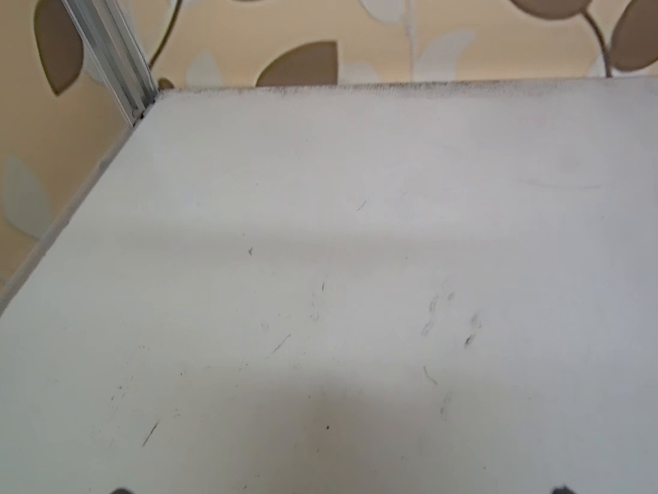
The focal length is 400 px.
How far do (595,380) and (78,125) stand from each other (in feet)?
1.66

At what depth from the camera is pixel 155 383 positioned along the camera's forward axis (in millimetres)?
235

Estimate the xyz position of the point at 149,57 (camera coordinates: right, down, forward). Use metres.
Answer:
(-0.206, -0.201, 0.492)

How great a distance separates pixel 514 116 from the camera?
14.18 inches

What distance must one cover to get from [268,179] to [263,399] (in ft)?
0.60

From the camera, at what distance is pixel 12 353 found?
265 mm

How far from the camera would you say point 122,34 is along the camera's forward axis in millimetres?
467

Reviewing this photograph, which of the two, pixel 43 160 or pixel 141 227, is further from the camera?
pixel 43 160

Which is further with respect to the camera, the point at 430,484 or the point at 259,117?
the point at 259,117

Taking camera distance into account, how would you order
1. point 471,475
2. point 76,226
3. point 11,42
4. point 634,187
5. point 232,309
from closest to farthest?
point 471,475
point 232,309
point 634,187
point 76,226
point 11,42

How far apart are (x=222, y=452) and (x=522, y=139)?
314 millimetres

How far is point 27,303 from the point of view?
0.956ft

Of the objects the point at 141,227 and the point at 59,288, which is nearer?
the point at 59,288

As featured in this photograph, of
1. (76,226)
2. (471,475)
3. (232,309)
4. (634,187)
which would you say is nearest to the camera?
(471,475)

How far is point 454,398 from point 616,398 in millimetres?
80

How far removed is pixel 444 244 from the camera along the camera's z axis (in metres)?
0.28

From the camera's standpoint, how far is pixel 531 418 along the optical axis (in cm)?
19.2

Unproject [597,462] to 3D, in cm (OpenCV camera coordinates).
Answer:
(12.6, 9.4, 17.5)

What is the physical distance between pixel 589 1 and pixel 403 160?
22.2 cm

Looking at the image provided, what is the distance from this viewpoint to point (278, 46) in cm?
45.2

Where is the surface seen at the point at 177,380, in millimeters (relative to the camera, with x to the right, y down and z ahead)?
(-89, 74, 235)

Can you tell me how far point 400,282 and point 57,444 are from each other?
21.5cm

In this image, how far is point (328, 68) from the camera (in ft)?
1.50
